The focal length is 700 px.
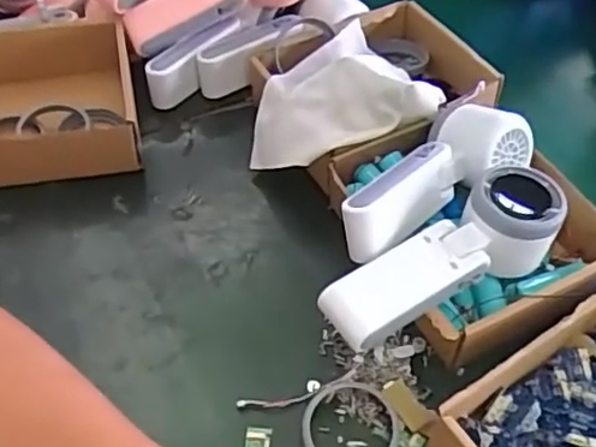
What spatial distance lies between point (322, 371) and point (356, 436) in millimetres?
48

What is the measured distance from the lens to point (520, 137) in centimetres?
48.9

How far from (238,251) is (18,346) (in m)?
0.18

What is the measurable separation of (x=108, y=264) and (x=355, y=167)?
0.630 feet

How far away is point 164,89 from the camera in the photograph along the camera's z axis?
22.81 inches

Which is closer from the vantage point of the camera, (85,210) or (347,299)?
(347,299)

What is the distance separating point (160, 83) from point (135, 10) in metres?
0.07

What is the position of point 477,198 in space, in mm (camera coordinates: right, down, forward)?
(115, -16, 447)

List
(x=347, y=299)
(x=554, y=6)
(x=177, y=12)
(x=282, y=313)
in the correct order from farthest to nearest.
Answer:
(x=554, y=6) > (x=177, y=12) > (x=282, y=313) > (x=347, y=299)

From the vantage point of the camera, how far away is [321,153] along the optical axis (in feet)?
1.68

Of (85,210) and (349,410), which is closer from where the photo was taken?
(349,410)

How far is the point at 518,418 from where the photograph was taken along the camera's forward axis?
0.42m

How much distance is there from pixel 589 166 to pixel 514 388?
1.103 ft

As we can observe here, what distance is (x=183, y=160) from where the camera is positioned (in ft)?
1.87

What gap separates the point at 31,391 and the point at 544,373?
30.3cm

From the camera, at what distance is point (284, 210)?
0.55m

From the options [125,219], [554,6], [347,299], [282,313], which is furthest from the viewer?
[554,6]

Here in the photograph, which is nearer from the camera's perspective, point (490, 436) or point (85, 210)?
point (490, 436)

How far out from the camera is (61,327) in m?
0.46

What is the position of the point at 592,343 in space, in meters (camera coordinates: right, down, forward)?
(0.192, 0.078, 0.456)

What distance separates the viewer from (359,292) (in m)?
0.41

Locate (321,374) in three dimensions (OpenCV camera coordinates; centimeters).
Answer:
(1.5, 9.8, 45.3)

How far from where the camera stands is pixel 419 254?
1.419ft
